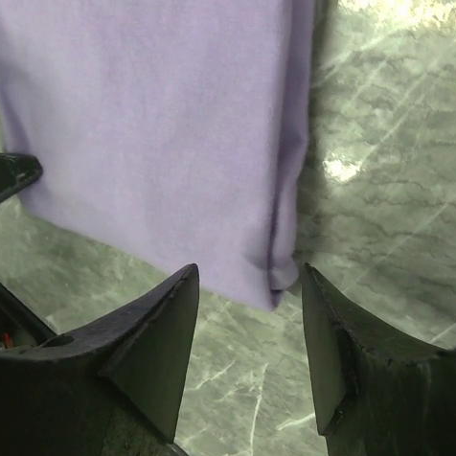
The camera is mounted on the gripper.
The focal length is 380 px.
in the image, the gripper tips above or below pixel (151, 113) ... below
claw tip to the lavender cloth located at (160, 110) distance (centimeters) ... 8.6
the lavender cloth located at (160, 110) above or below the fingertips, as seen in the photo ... above
